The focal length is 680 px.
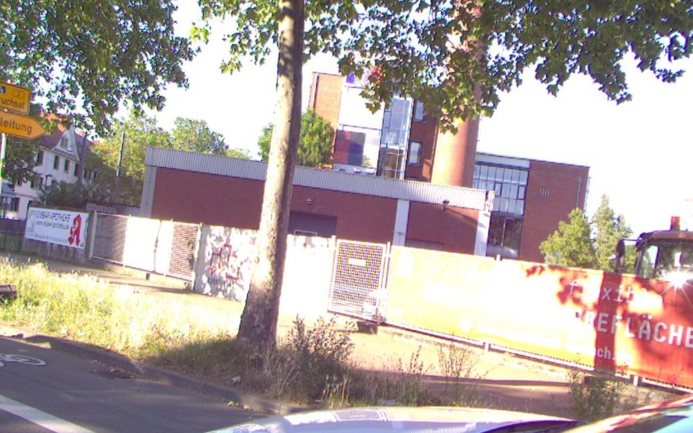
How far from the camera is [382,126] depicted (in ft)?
181

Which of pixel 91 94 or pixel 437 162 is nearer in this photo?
pixel 91 94

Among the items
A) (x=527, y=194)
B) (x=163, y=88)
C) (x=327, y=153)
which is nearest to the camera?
(x=163, y=88)

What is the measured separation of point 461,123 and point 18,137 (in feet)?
23.2

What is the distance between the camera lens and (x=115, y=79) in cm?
1837

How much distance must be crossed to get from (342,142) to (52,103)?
119 ft

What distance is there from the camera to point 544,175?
63551mm

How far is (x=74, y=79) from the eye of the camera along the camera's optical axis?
19.9 m

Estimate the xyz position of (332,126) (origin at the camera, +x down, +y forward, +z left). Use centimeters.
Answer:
(-800, 6383, 136)

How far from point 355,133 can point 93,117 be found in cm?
3667

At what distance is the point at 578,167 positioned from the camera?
209ft

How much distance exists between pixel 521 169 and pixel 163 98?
4992 cm

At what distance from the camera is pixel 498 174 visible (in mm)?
68997

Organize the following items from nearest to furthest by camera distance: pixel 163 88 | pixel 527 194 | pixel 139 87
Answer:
pixel 163 88, pixel 139 87, pixel 527 194

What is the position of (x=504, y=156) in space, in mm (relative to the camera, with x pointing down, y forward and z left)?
(-5222, 63584, -14454)

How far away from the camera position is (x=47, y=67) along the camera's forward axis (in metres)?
21.2

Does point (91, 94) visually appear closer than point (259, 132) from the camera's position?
Yes

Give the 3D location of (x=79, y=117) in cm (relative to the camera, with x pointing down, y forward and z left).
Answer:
(-275, 1960, 775)

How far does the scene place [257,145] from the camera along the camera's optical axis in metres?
54.8

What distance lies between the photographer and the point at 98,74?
62.0ft

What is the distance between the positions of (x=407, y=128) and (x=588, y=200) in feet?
68.5

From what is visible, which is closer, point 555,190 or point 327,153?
point 327,153

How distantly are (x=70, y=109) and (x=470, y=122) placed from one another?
13.8m
